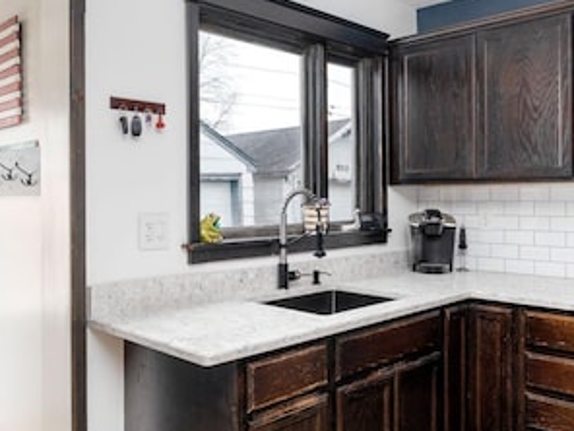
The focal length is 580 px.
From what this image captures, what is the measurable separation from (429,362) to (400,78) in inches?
68.7

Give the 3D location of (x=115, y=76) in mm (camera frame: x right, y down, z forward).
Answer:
(-667, -539, 2242)

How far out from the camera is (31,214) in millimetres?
2445

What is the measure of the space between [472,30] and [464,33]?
0.05 metres

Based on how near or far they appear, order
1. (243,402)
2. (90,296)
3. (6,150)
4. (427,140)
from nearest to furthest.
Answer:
(243,402)
(90,296)
(6,150)
(427,140)

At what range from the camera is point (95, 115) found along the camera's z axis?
7.16 feet

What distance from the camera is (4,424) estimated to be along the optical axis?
277 cm

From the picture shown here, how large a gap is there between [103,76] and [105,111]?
133mm

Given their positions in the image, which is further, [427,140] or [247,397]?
[427,140]

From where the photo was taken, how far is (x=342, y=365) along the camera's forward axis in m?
2.16

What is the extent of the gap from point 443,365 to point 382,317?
2.00ft

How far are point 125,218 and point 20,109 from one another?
75cm

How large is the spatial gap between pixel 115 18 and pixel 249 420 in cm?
156

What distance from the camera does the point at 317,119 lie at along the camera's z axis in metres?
3.18

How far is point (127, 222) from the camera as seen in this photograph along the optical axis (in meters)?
2.28

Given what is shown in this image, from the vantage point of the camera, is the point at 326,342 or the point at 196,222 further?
the point at 196,222

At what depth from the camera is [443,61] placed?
331 centimetres

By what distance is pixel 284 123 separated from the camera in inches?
123

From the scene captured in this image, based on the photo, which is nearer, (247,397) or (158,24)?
(247,397)

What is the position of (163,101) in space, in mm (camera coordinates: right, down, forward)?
(-511, -471, 2396)

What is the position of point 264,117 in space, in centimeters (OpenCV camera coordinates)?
(-12, -51, 302)

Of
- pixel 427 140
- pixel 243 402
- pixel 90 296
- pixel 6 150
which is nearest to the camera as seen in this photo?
pixel 243 402

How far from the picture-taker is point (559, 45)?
287cm
